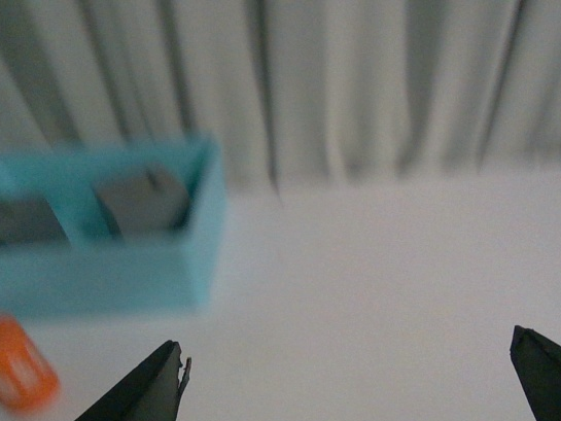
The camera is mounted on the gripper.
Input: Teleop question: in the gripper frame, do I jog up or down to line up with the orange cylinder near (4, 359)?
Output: Down
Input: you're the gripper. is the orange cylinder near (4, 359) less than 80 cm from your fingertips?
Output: Yes
